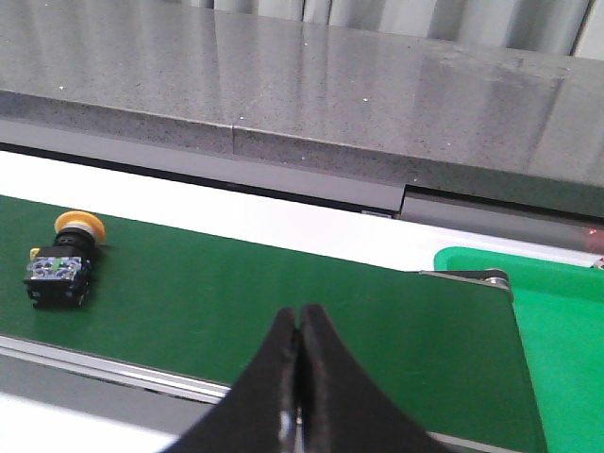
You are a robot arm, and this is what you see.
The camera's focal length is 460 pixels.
quick q: pixel 232,268 under 90 cm from the cam?
(a) Yes (b) No
a
Check which of pixel 434,155 and pixel 357,263 is farther from the camera.
(a) pixel 357,263 (b) pixel 434,155
b
Is it pixel 547,437 or pixel 298,415 that's closer to the camera?
(a) pixel 547,437 (b) pixel 298,415
b
